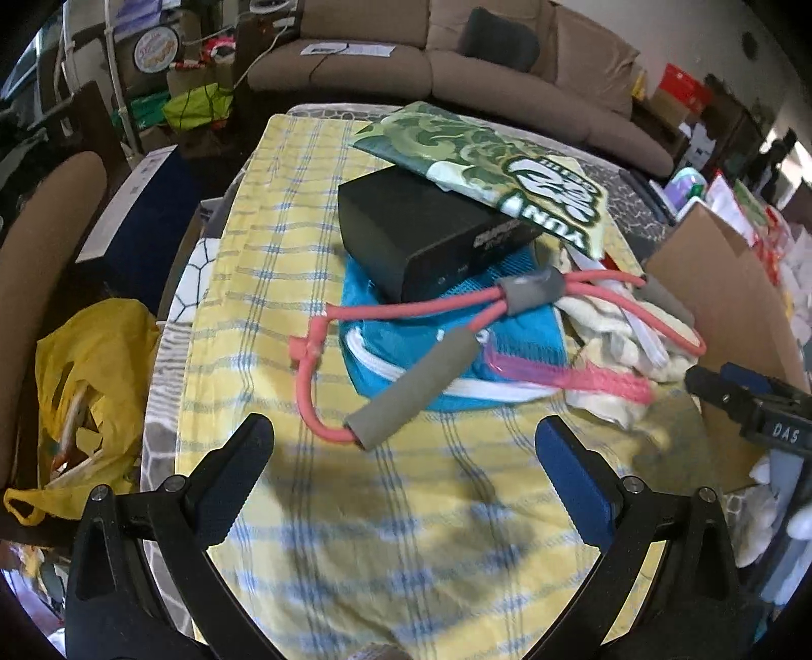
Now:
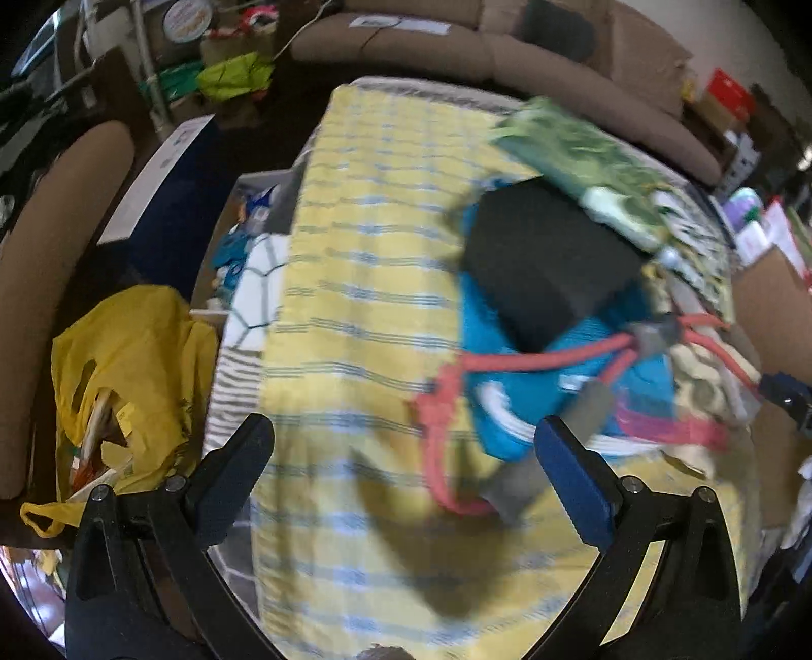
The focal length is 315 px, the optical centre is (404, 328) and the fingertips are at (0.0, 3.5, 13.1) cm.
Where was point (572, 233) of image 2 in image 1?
[423, 202]
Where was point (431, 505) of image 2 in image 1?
[304, 431]
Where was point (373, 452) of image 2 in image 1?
[259, 384]
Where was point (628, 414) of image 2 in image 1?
[506, 360]
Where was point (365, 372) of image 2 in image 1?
[261, 328]
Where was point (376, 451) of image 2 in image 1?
[261, 383]
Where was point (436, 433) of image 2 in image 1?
[304, 367]
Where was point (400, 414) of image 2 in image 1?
[283, 358]
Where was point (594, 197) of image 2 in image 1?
[433, 169]
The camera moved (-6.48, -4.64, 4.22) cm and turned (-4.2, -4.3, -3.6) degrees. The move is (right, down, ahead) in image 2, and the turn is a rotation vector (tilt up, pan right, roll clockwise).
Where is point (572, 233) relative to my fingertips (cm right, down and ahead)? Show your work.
In image 1: (423, 202)
Lens distortion: too large to triangulate
Estimated depth ≈ 14.8 cm
Right of the camera ≈ 9.1 cm
Down from the camera ≈ -5.2 cm
From the fingertips = (right, down, depth) - fingertips = (9.1, -5.2, 14.8) - (0.0, 3.5, 13.1) = (9.1, -8.7, 1.7) cm
Between the fingers? no
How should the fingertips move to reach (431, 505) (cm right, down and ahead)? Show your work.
In image 1: (304, 431)
Lens distortion: too large to triangulate
Estimated depth ≈ 14.4 cm
Right of the camera ≈ 1.4 cm
Down from the camera ≈ 9.2 cm
From the fingertips = (right, down, depth) - fingertips = (1.4, 9.2, 14.4) - (0.0, 3.5, 13.1) = (1.4, 5.7, 1.3) cm
Between the fingers? no
